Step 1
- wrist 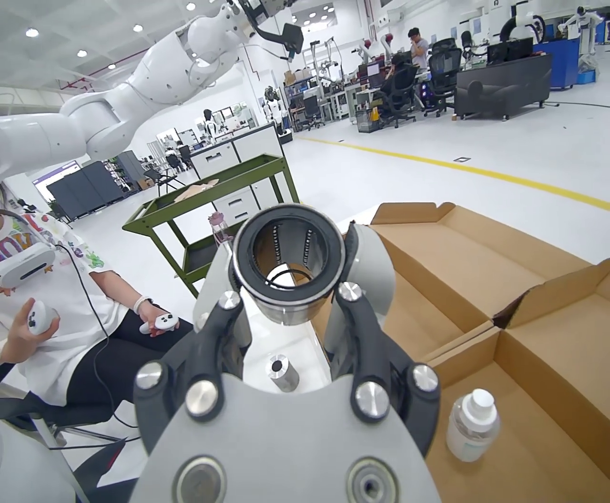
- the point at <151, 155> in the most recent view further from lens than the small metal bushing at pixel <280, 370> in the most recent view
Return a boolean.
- True
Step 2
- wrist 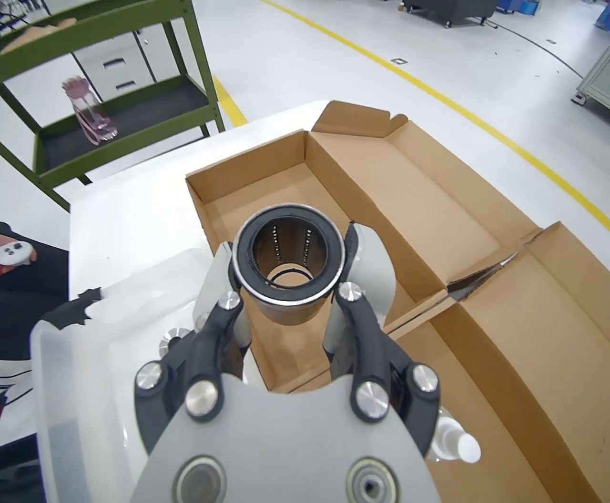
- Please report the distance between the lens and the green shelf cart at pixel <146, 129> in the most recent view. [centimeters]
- Roughly 74cm
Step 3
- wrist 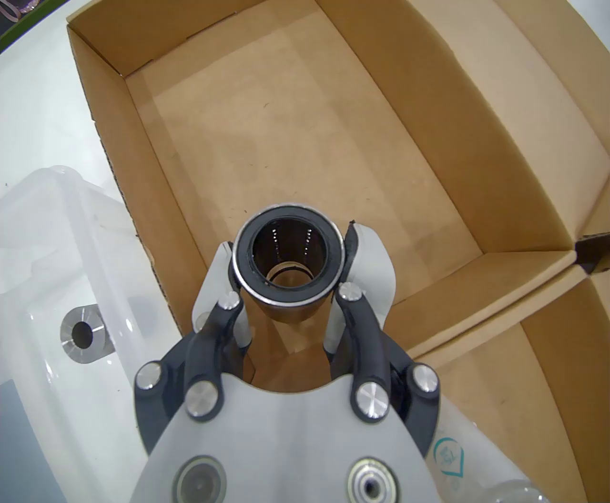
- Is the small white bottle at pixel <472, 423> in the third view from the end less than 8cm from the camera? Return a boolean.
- False
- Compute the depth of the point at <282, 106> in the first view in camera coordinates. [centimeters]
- Roughly 534cm
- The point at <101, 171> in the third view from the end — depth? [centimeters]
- Roughly 443cm
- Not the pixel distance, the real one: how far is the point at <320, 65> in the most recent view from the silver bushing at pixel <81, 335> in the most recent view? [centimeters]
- Roughly 28cm
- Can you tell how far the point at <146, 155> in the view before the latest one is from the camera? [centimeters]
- Roughly 131cm
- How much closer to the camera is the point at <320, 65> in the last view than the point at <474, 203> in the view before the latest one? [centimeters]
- 18cm
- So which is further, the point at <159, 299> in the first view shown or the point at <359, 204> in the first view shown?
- The point at <359, 204> in the first view shown
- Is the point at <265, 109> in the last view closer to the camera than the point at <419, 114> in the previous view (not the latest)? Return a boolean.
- True
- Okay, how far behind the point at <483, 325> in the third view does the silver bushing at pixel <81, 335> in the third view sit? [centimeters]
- Roughly 4cm
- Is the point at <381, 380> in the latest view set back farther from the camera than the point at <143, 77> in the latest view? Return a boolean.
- False
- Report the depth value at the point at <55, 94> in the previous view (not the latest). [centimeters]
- Roughly 178cm
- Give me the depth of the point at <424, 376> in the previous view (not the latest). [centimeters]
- Roughly 7cm
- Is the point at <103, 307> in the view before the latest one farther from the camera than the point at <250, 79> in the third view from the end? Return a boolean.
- False
